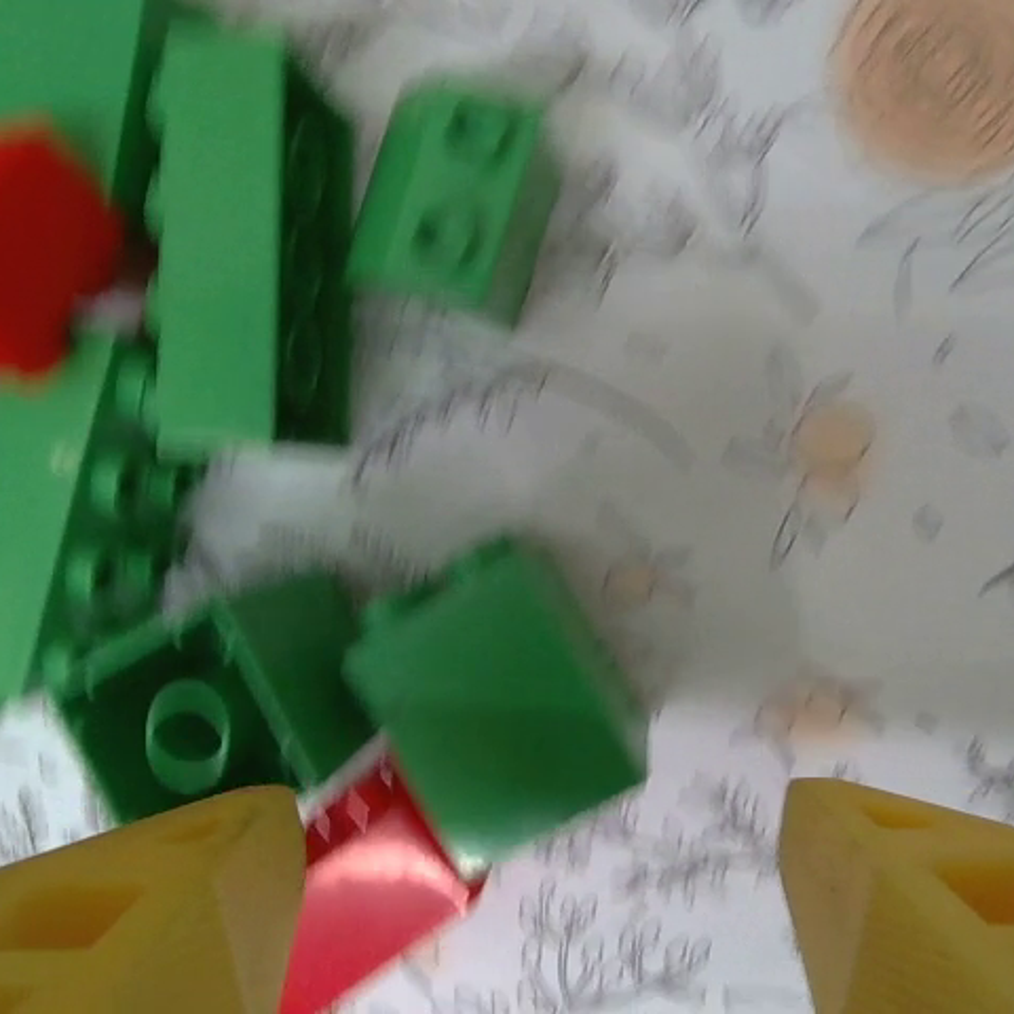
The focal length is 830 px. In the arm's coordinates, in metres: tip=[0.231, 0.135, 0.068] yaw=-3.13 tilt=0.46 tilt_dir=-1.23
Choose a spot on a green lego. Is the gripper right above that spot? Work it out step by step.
Green lego: pixel (463, 191)
Going straight down, the gripper lands at: (569, 752)
Gap right in the image ≈ -0.014 m
Gap up in the image ≈ 0.081 m
Image right, in the arm's axes = (cos(yaw), sin(yaw)) = (cos(-3.13), sin(-3.13)) = (-1.000, -0.012)
Image up, in the arm's axes = (-sin(yaw), cos(yaw)) = (0.012, -1.000)
Move = gap right × image right + gap up × image up = -0.014 × (-1.000, -0.012) + 0.081 × (0.012, -1.000) = (0.015, -0.081) m
Target = tip + move = (0.231, 0.135) + (0.015, -0.081) = (0.246, 0.054) m
Length of the move = √(0.015² + (-0.081)²) = 0.082 m
Lined up (within 0.02 m)? 0.082 ≥ 0.02, so no
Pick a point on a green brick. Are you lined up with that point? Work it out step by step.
Green brick: pixel (252, 191)
Going straight down, the gripper lands at: (569, 752)
Gap right in the image ≈ -0.045 m
Gap up in the image ≈ 0.083 m
Image right, in the arm's axes = (cos(yaw), sin(yaw)) = (cos(-3.13), sin(-3.13)) = (-1.000, -0.012)
Image up, in the arm's axes = (-sin(yaw), cos(yaw)) = (0.012, -1.000)
Move = gap right × image right + gap up × image up = -0.045 × (-1.000, -0.012) + 0.083 × (0.012, -1.000) = (0.046, -0.082) m
Target = tip + move = (0.231, 0.135) + (0.046, -0.082) = (0.277, 0.053) m
Length of the move = √(0.046² + (-0.082)²) = 0.094 m
Lined up (within 0.02 m)? 0.094 ≥ 0.02, so no
